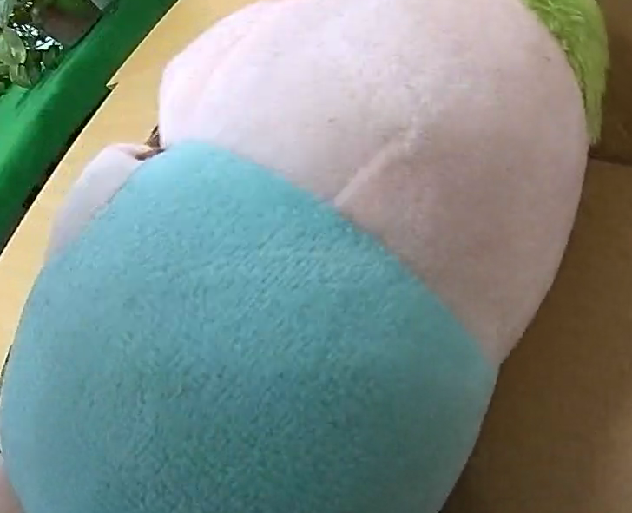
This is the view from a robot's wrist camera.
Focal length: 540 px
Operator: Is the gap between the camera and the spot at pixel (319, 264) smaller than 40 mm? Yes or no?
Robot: No
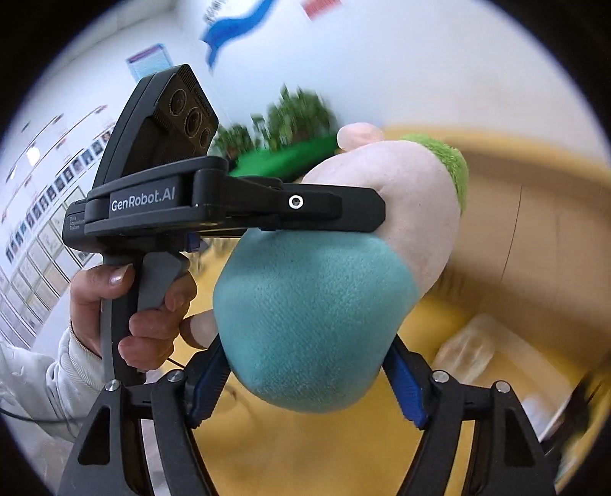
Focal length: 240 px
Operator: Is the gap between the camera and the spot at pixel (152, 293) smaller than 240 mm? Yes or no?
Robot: Yes
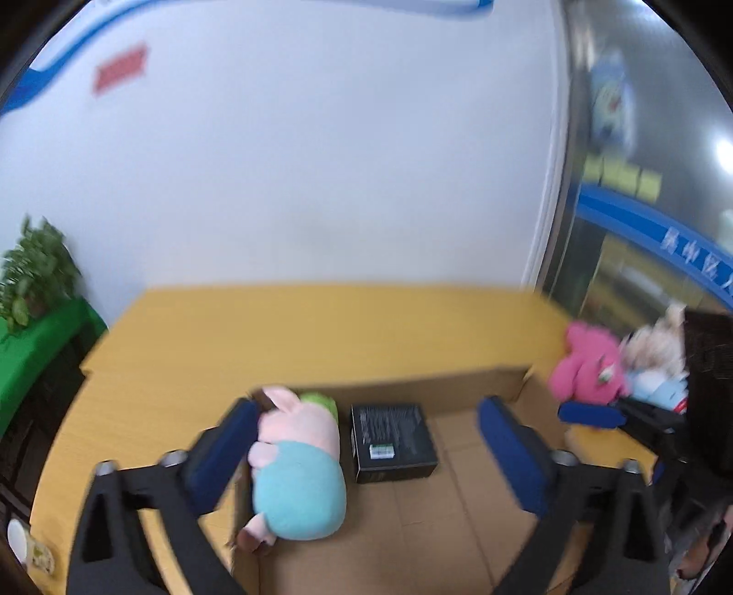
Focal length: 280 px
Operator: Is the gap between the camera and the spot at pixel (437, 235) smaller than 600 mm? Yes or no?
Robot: No
